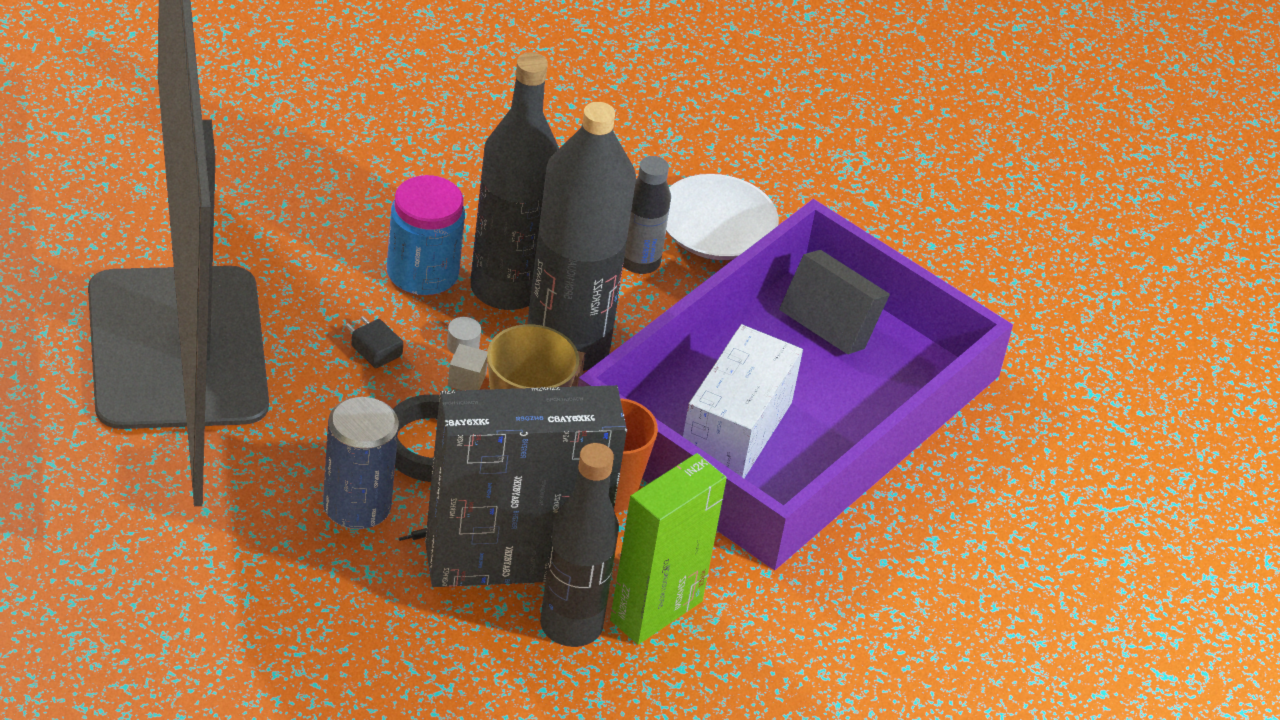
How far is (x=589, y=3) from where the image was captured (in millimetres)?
3740

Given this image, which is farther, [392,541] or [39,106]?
[39,106]

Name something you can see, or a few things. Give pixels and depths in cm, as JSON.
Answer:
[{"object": "monitor", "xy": [148, 295], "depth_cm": 331.2}, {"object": "bottle", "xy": [513, 193], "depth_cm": 325.7}]

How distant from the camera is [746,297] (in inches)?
133.87

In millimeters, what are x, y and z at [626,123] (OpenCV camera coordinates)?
(-15, -261, 3599)

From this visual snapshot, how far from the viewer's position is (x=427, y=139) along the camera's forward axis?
354.3 centimetres

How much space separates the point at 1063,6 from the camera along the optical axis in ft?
12.583

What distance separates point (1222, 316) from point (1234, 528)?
0.308m

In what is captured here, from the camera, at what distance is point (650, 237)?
339.5 cm

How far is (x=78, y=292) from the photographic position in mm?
3318

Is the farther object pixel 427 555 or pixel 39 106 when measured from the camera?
pixel 39 106

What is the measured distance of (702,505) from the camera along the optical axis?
2994 millimetres

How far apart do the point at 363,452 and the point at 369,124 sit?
60.4 cm

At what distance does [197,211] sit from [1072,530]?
973 millimetres

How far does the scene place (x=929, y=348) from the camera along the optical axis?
11.142 ft

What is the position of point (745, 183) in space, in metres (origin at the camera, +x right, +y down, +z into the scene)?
(0.113, -0.189, 3.505)

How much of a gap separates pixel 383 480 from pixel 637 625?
0.913ft
